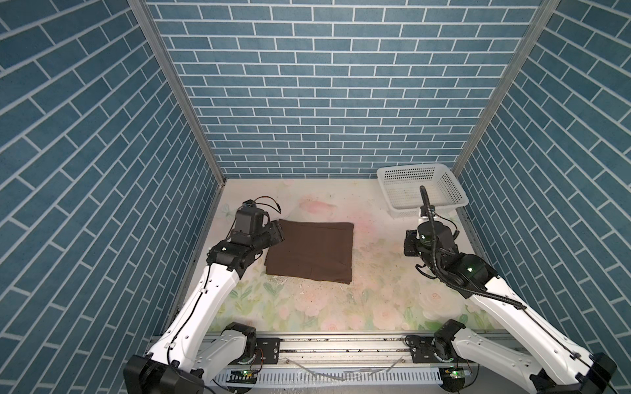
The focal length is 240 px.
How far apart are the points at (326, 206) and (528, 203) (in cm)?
74.4
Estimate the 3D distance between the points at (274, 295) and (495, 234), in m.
0.887
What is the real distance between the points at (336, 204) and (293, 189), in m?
0.239
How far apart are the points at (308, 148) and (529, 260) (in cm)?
93.0
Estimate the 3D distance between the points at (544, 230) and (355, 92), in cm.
77.5
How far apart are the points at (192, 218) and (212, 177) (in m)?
0.262
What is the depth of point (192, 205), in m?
1.009
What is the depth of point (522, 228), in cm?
82.1
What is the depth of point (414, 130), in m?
1.056
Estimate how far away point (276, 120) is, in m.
1.017
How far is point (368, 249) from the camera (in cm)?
98.9
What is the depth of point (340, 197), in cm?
116.0
